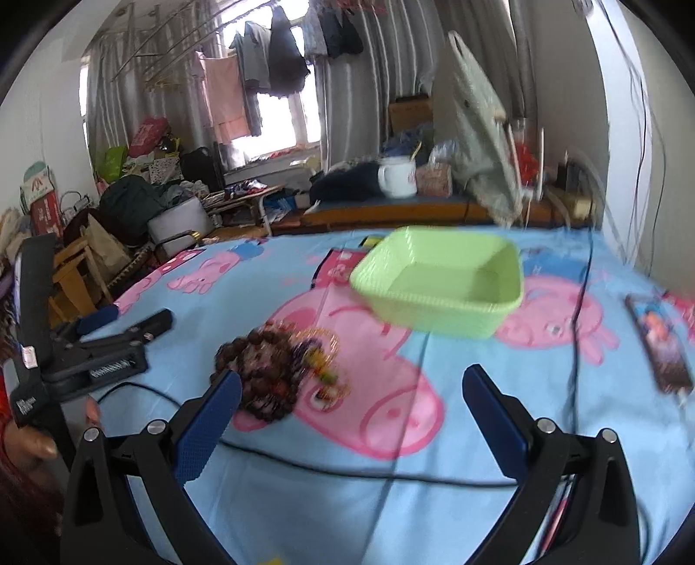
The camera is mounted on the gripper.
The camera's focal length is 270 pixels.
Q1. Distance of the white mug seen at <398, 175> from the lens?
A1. 20.9 inches

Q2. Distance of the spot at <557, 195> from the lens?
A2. 16.3 inches

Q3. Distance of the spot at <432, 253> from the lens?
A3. 14.0 inches

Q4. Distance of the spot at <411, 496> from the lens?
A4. 5.2 inches

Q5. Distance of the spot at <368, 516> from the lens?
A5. 5.0 inches

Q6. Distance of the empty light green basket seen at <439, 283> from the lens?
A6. 12.7 inches

